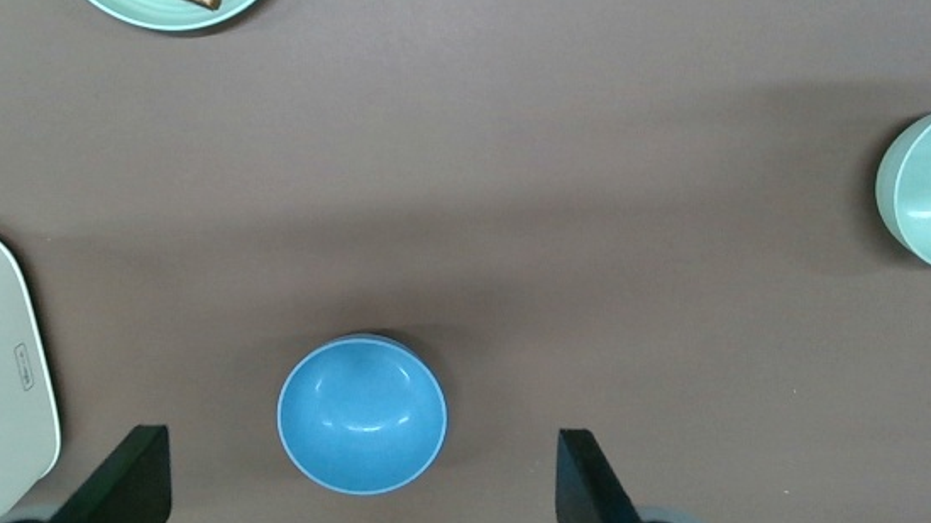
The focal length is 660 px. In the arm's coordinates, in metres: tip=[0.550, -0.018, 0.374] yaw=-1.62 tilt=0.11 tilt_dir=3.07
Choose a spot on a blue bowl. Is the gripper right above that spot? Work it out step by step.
Blue bowl: pixel (363, 412)
Spot straight below the gripper: (396, 178)
Gap right in the picture ~ -0.032 m
Gap up in the picture ~ -0.200 m
Picture right, in the arm's axes = (cos(yaw), sin(yaw)) = (cos(-1.62), sin(-1.62)) = (-0.049, -0.999)
Picture up, in the arm's axes = (-sin(yaw), cos(yaw)) = (0.999, -0.049)
Move = gap right * picture right + gap up * picture up = -0.032 * (-0.049, -0.999) + (-0.200) * (0.999, -0.049) = (-0.198, 0.042) m
New position = tip + move = (0.550, -0.018) + (-0.198, 0.042) = (0.352, 0.024) m
Distance to move = sqrt((-0.198)**2 + 0.042**2) = 0.202 m
Lined up (within 0.02 m)? 0.202 >= 0.02, so no
